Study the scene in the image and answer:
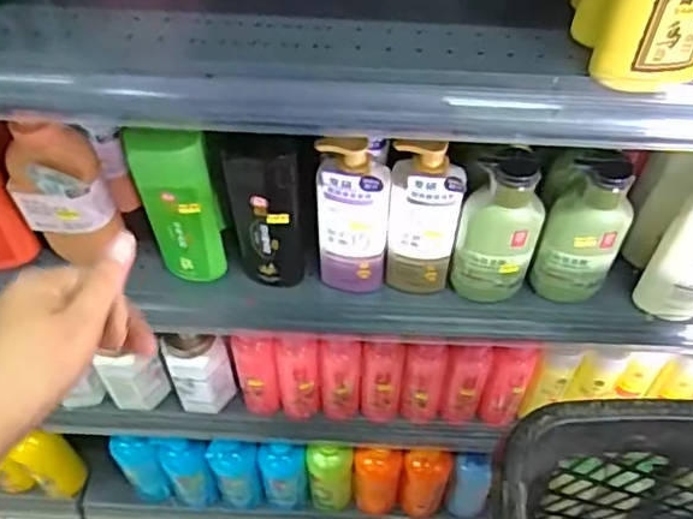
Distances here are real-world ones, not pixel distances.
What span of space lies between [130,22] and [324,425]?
0.723 m

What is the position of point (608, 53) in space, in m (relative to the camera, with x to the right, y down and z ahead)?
(0.196, -0.155, 0.519)

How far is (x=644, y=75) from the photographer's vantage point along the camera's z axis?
527 mm

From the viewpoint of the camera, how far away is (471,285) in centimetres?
79.4

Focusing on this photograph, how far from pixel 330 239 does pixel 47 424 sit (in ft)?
2.071

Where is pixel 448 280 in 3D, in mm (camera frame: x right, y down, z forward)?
(118, 24, 812)

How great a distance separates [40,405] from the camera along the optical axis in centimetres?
40.5

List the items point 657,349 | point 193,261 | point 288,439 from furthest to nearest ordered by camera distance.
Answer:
point 288,439 > point 657,349 > point 193,261

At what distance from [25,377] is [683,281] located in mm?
639

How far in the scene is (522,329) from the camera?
90.2 centimetres

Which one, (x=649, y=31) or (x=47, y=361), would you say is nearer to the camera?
(x=47, y=361)

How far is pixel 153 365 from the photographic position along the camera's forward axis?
103.8 cm

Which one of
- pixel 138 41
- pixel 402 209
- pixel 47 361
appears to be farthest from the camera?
pixel 402 209

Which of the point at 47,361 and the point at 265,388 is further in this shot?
the point at 265,388

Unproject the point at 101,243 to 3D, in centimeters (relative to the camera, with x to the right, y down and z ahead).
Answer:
(-28.6, -1.9, 84.1)

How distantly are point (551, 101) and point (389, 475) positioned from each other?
2.670ft

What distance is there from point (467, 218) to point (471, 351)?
0.279 meters

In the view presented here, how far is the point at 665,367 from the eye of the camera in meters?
0.935

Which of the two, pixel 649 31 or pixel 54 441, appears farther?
pixel 54 441

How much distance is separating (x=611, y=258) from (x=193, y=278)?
1.573ft

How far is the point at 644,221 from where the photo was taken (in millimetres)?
785

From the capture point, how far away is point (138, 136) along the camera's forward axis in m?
0.676

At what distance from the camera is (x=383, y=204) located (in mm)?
715
